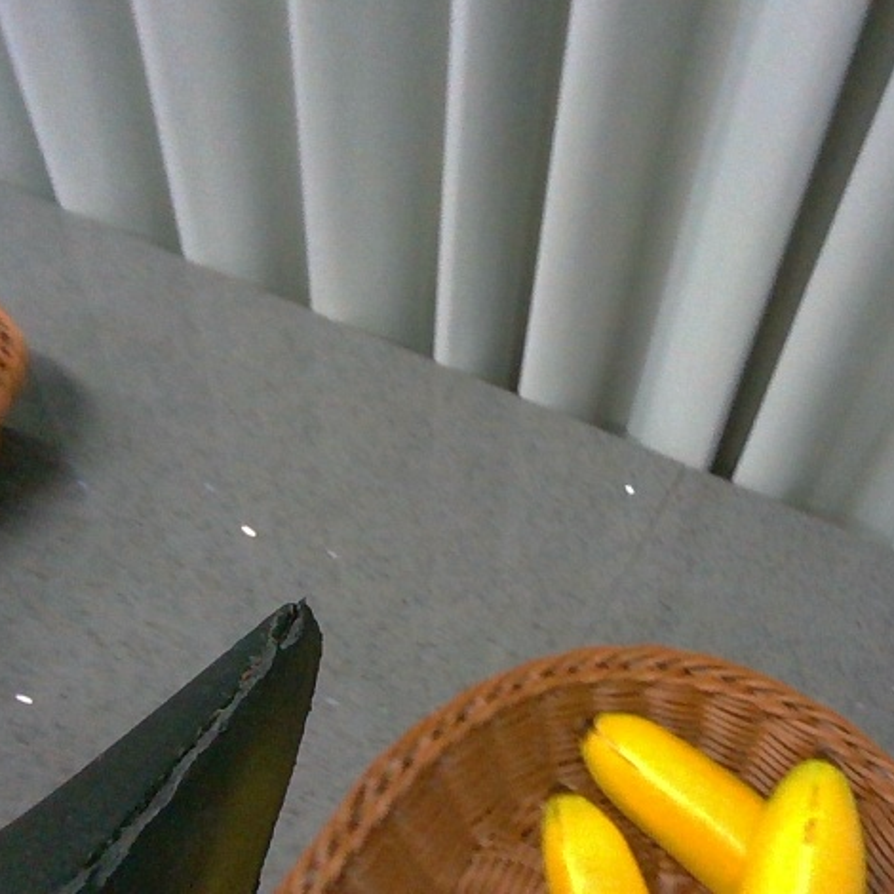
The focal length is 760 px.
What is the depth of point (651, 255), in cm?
49.3
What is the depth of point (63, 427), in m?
0.486
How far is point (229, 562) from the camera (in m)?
0.422
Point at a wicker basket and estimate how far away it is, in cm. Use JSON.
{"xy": [440, 816], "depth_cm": 30.0}
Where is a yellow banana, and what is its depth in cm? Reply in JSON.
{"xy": [668, 788], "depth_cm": 30.4}
